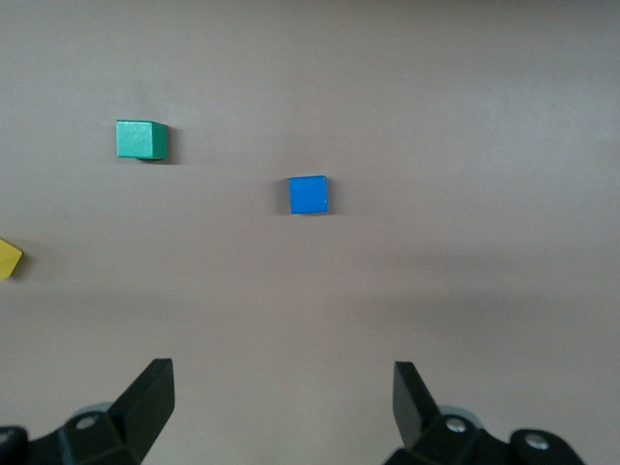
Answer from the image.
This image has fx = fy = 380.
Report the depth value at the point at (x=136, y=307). 23.3 inches
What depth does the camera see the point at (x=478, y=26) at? 20.6 inches
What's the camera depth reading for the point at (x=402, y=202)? 22.3 inches
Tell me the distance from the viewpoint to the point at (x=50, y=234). 22.5 inches
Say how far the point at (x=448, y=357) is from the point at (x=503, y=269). 6.6 inches
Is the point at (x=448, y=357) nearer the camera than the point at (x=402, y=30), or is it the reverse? the point at (x=402, y=30)
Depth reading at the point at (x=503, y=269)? 23.0 inches
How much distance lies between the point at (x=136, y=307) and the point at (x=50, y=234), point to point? 6.7 inches
